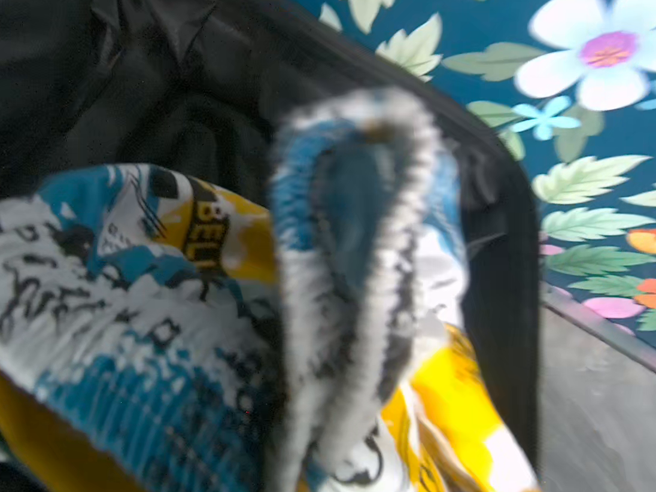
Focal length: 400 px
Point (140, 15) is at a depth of 0.230 m.
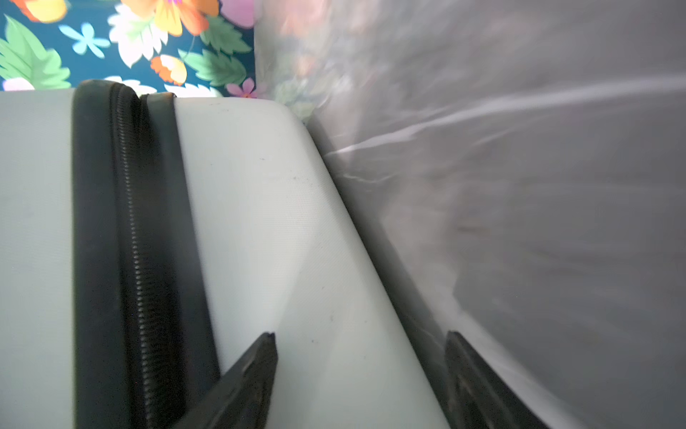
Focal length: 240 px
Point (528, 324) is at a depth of 0.087 m.
